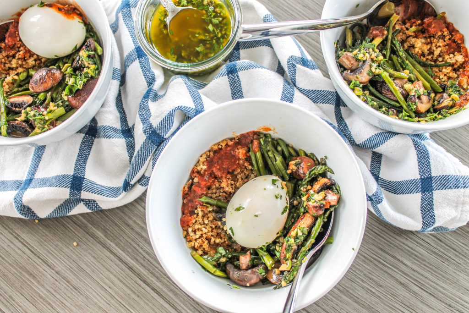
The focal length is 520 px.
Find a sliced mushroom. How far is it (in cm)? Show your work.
Location: (291, 235)
Edge pixels: (280, 261), (308, 213)
Apparent size = √((308 - 280)² + (261 - 213)²) = 56 px
Real size ≈ 4.0 cm
Distance from the camera = focal length × real size / apparent size = 520 × 4.0 / 56 = 37.1 cm
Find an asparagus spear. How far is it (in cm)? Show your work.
Location: (304, 250)
Edge pixels: (286, 282), (323, 215)
Apparent size = √((323 - 286)² + (282 - 215)²) = 77 px
Real size ≈ 5.5 cm
Distance from the camera = focal length × real size / apparent size = 520 × 5.5 / 77 = 37.1 cm
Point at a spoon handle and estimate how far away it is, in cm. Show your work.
Location: (293, 27)
Edge pixels: (241, 34), (368, 15)
Apparent size = √((368 - 241)² + (34 - 15)²) = 128 px
Real size ≈ 9.3 cm
Distance from the camera = focal length × real size / apparent size = 520 × 9.3 / 128 = 37.8 cm
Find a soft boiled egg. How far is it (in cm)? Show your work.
Location: (257, 211)
Edge pixels: (240, 244), (276, 177)
Apparent size = √((276 - 240)² + (244 - 177)²) = 76 px
Real size ≈ 5.5 cm
Distance from the camera = focal length × real size / apparent size = 520 × 5.5 / 76 = 37.6 cm
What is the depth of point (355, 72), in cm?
39.1
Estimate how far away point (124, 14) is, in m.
0.427
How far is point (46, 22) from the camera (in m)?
0.394
